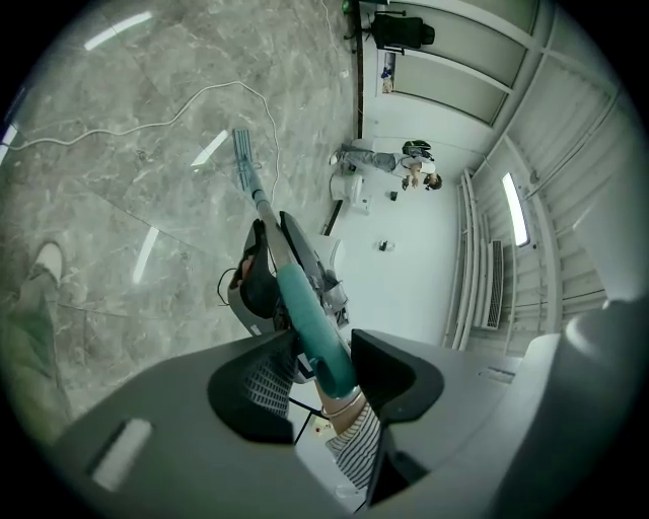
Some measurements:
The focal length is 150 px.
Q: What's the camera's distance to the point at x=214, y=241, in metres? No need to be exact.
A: 0.73
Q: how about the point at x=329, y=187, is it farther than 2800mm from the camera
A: No
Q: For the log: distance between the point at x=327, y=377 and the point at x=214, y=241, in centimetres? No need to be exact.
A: 90
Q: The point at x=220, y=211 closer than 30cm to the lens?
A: No
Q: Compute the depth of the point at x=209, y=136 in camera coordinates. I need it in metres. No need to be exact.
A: 0.48
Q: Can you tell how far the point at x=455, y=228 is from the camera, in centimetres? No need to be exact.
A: 229
